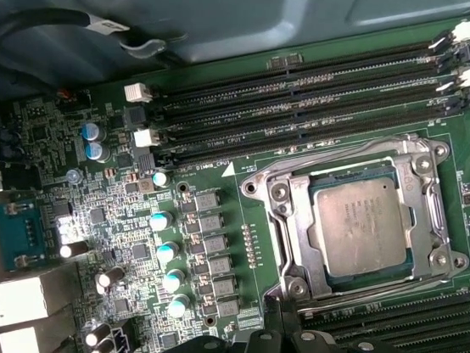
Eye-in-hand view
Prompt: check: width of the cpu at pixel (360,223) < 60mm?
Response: Yes.

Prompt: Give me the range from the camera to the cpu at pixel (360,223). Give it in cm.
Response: 15.9cm.

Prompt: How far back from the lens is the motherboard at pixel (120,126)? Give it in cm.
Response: 16.3cm.

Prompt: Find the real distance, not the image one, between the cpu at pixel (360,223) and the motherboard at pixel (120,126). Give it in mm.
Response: 125mm.

